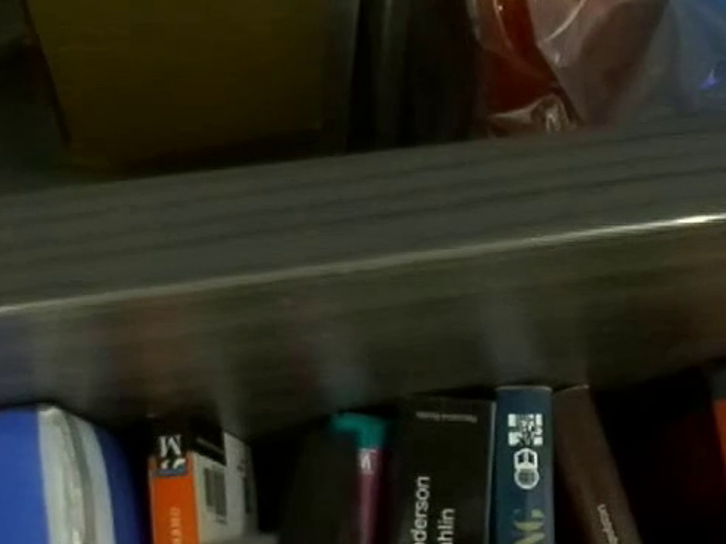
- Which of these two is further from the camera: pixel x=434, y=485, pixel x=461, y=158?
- pixel x=434, y=485
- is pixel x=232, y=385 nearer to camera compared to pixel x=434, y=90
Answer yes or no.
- yes
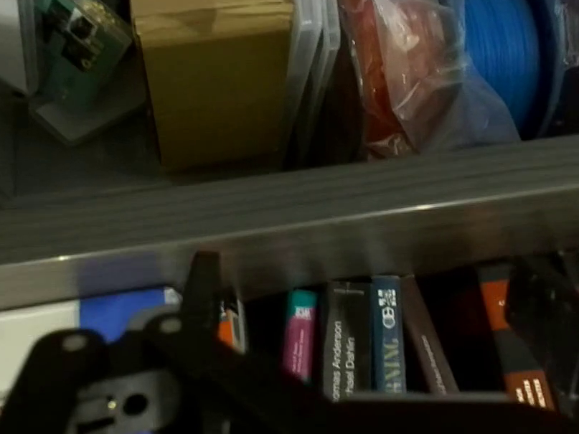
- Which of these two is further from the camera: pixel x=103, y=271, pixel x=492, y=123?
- pixel x=492, y=123
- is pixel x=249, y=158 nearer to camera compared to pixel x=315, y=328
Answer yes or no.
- no
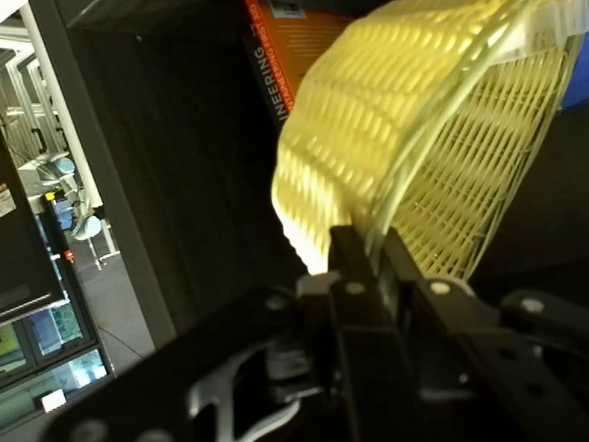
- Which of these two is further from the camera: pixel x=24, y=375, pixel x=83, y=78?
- pixel x=24, y=375
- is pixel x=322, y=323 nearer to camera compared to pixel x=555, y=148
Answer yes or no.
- yes
